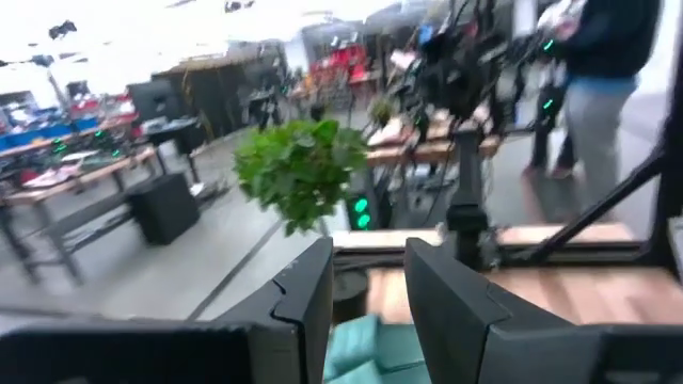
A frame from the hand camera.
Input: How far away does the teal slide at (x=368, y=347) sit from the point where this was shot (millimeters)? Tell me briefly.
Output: The teal slide at (x=368, y=347) has a depth from the camera of 500 millimeters.
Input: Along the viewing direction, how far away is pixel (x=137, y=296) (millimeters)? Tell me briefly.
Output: Looking through the camera, pixel (x=137, y=296) is about 2729 millimeters away.
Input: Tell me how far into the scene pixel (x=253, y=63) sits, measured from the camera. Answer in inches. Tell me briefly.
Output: From the lens, pixel (x=253, y=63) is about 192.0 inches away.
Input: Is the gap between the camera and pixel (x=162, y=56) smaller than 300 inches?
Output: Yes
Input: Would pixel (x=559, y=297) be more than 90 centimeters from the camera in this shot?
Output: No
